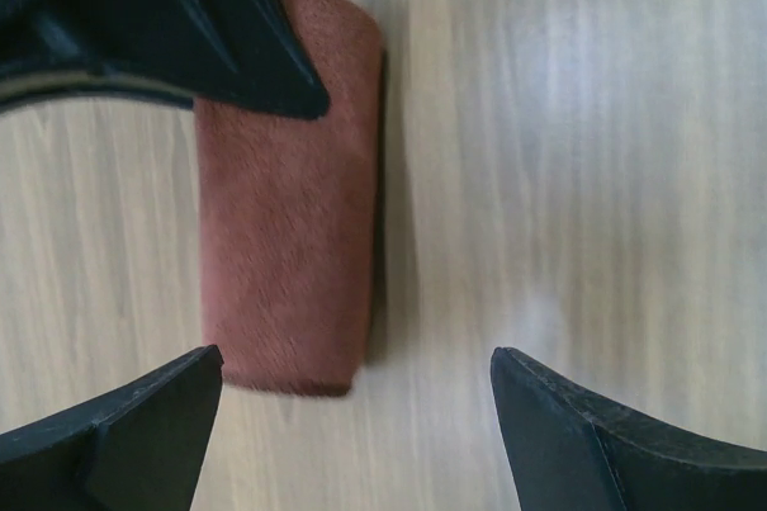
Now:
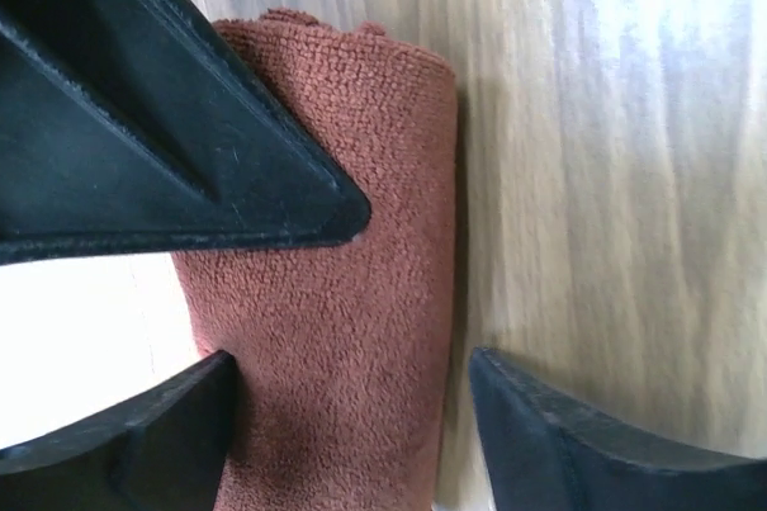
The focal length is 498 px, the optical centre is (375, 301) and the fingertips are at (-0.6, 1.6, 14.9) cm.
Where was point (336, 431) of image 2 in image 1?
[294, 271]
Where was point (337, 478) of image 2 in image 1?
[291, 303]
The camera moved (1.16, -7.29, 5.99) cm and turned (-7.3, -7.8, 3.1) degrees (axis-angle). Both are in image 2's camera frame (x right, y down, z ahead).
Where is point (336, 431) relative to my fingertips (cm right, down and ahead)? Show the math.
Same point in image 1: (294, 271)
Lens distortion: small
Corrected for the turn = (294, 271) rotated by (7.3, 7.8, -3.1) degrees = (359, 210)
Parallax in y = 210 - 431 = -221 px
Pixels from centre = 210 - 301 = -91 px
Depth = (focal length * move down - pixels from centre * move ahead) / parallax = (498 * (-7.29) - (-91) * 5.99) / (-221) = (-3630.42 - (-545.09)) / (-221) = -3085.33 / (-221) = 14.0 cm
Right of the camera = (x - centre x) * depth / focal length = (336 - 375) * 14.0 / 498 = -1.1 cm
Down from the camera = (y - centre y) * depth / focal length = (431 - 301) * 14.0 / 498 = 3.7 cm
From the fingertips = (right, down, depth) - fingertips = (-1.1, 3.7, 14.0) - (-0.6, 1.6, 14.9) = (-0.5, 2.1, -0.9) cm
If I closed now, would that point be between the fingertips? yes
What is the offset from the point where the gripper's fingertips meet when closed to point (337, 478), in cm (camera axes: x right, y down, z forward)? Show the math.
Same point in image 1: (291, 303)
Lens distortion: small
Corrected for the turn = (291, 303) rotated by (7.3, 7.8, -3.1) degrees = (358, 242)
Parallax in y = 242 - 478 = -236 px
Pixels from centre = 242 - 301 = -59 px
Depth = (focal length * move down - pixels from centre * move ahead) / parallax = (498 * (-7.29) - (-59) * 5.99) / (-236) = (-3630.42 - (-353.41)) / (-236) = -3277.01 / (-236) = 13.9 cm
Right of the camera = (x - centre x) * depth / focal length = (337 - 375) * 13.9 / 498 = -1.1 cm
Down from the camera = (y - centre y) * depth / focal length = (478 - 301) * 13.9 / 498 = 4.9 cm
From the fingertips = (right, down, depth) - fingertips = (-1.1, 4.9, 13.9) - (-0.6, 1.6, 14.9) = (-0.5, 3.3, -1.0) cm
If I closed now, would that point be between the fingertips? maybe
